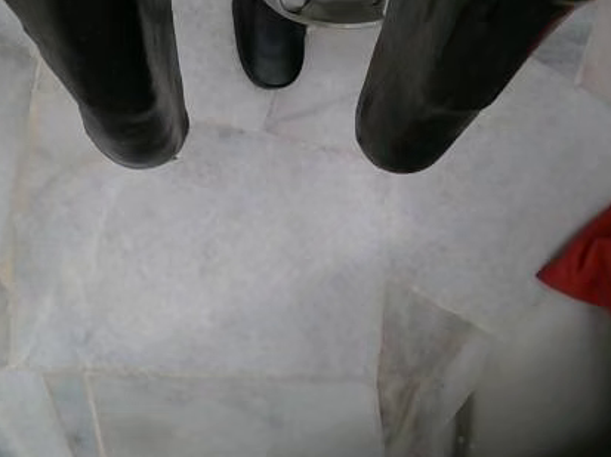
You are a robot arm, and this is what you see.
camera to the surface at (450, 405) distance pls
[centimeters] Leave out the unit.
73.0
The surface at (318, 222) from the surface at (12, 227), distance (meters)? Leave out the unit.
0.327
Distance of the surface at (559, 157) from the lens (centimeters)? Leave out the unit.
68.5
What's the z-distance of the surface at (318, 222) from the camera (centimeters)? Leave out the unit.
65.1
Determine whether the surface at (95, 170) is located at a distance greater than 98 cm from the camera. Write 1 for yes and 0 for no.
0
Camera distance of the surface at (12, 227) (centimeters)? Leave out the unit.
60.1
